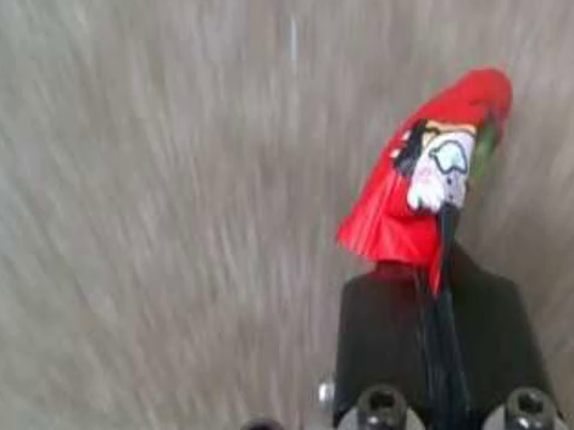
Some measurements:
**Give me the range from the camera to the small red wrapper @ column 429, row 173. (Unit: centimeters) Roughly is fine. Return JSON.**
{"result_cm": 11}

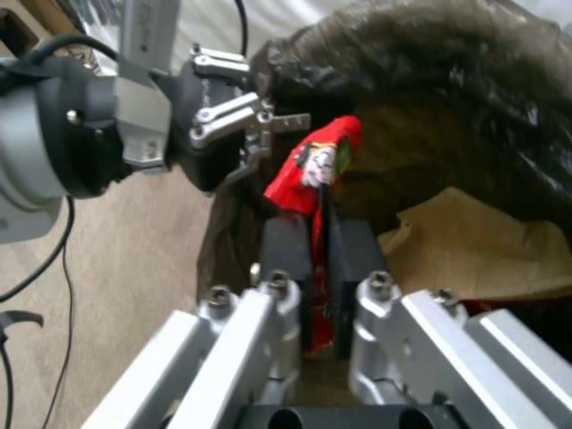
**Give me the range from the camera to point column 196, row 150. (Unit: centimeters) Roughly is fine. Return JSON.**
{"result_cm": 22}

